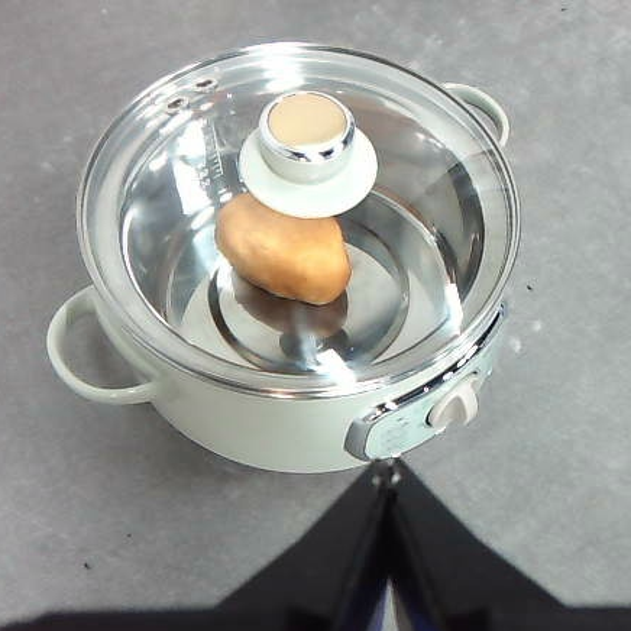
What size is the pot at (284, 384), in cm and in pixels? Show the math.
Physical size ≈ 22.8 cm
Edges: (78, 208), (500, 302)
Size in pixels = √((500 − 78)² + (302 − 208)²) = 432 px
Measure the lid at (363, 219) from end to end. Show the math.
Physical size ≈ 23.7 cm
Edges: (78, 219), (517, 219)
Size in pixels = 517 − 78 = 439 px
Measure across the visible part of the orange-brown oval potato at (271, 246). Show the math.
Physical size ≈ 8.5 cm
Edges: (216, 231), (349, 269)
Size in pixels = √((349 − 216)² + (269 − 231)²) = 138 px
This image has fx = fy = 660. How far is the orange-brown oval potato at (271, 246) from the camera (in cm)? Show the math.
Depth = focal length × physical size ÷ size in pixels = 660 × 8.5 ÷ 138 = 40.7 cm
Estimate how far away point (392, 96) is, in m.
0.420
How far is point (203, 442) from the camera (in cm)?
39.0
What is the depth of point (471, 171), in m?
0.402
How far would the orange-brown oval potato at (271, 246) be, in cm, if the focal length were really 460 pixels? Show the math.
Depth = focal length × physical size ÷ size in pixels = 460 × 8.5 ÷ 138 = 28.3 cm
